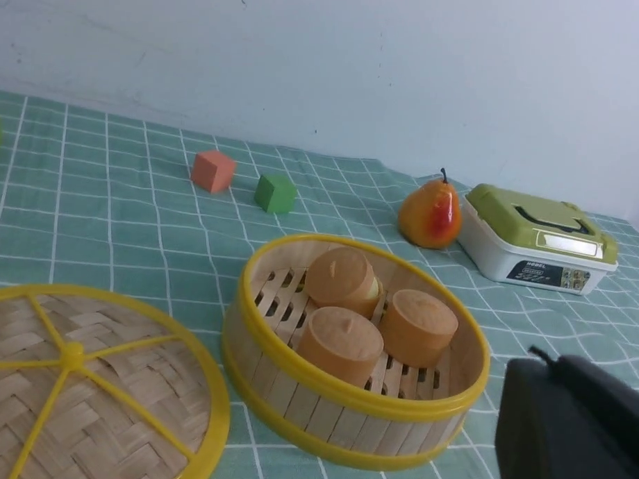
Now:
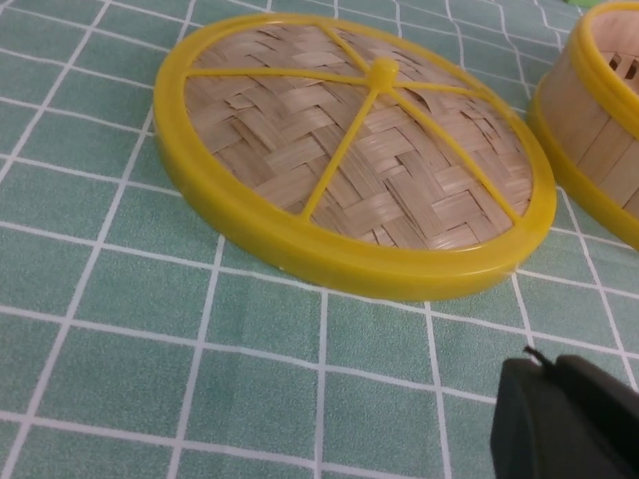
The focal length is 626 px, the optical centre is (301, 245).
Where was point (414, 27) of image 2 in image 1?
[126, 267]
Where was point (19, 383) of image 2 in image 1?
out of view
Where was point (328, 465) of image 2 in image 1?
out of view
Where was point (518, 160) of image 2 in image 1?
[198, 396]
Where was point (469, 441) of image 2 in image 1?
out of view
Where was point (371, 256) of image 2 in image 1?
out of view
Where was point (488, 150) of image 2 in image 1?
[170, 396]
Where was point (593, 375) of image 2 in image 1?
on the gripper
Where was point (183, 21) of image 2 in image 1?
out of view
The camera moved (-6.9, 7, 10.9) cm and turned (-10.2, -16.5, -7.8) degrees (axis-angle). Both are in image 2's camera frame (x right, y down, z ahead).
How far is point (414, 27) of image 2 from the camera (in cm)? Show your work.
Match in image 1: (126, 267)
Lens distortion: small
Corrected for the turn = (126, 267) rotated by (10.2, 16.5, 7.8) degrees = (316, 144)
Parallax in y = 144 − 27 = 117 px
Pixels from centre = 144 − 245 = -101 px
Depth = (focal length × move down − pixels from centre × move ahead) / parallax = (626 × 7 − (-101) × 10.9) / 117 = (4382 − (-1100.9)) / 117 = 5482.9 / 117 = 46.9 cm
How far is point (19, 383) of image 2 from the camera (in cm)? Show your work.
Match in image 1: out of view, so can't triangulate
Estimated depth ≈ 20.3 cm
